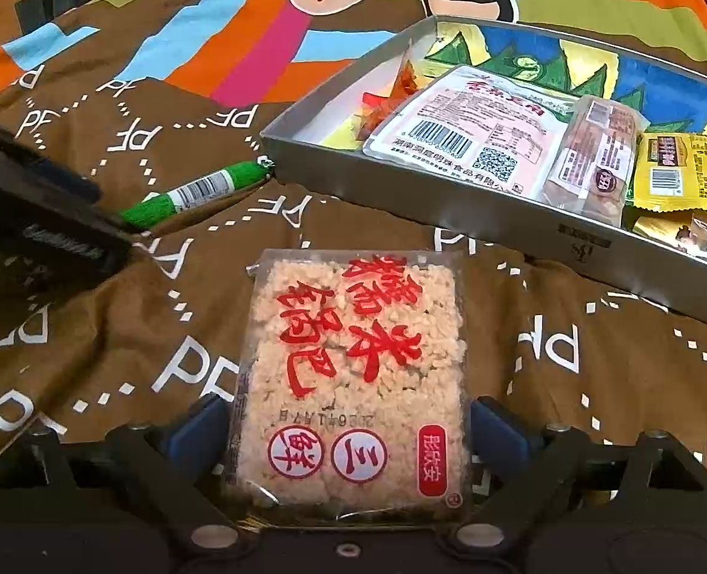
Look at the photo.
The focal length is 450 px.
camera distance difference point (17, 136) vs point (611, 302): 7.6 centimeters.
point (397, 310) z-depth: 15.6 centimeters.
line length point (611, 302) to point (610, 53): 27.2 centimeters.
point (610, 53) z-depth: 30.5 centimeters.
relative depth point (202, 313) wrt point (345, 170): -6.0 centimeters.
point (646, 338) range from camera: 15.5 centimeters.
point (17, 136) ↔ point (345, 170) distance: 24.2 centimeters.
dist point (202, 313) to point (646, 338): 17.7 centimeters.
